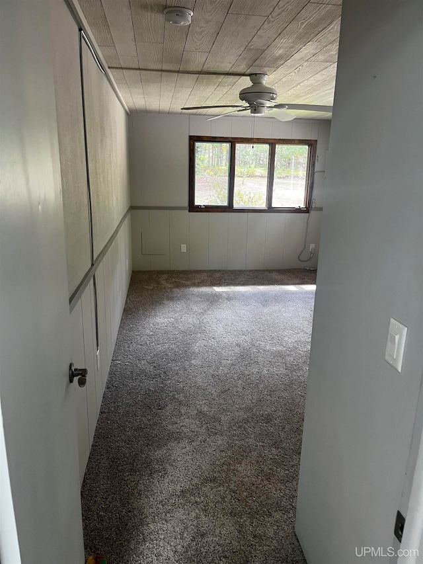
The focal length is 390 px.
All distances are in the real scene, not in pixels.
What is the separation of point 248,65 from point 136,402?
2.57 m

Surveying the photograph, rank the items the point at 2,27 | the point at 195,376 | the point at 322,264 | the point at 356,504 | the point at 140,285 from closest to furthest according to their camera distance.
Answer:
the point at 2,27
the point at 356,504
the point at 322,264
the point at 195,376
the point at 140,285

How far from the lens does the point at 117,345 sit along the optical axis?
3547mm

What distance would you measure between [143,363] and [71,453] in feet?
6.68

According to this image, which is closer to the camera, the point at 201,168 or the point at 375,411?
the point at 375,411

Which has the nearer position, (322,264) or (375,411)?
(375,411)

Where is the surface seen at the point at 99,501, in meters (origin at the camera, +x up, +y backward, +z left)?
(-1.06, -1.87, 0.54)

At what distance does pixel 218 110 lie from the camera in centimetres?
512

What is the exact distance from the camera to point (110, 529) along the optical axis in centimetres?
171

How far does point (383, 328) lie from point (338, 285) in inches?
12.0

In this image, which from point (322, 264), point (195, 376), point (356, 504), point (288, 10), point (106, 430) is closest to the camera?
point (356, 504)

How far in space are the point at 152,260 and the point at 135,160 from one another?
5.03 feet

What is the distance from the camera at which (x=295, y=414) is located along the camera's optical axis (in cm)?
259

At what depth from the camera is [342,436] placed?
1.31m

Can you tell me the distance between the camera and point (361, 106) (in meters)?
1.16

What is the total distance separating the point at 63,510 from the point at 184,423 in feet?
4.82

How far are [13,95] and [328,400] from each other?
1319 mm

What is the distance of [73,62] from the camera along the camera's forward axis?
1907 mm

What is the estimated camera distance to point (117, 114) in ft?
13.9

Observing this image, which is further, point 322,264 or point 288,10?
point 288,10

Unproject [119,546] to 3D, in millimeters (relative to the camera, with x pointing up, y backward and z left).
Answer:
(-1123, -1637, 392)

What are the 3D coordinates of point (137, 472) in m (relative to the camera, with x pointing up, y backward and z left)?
(-1.02, -2.05, 0.40)

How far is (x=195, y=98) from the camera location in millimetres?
4234
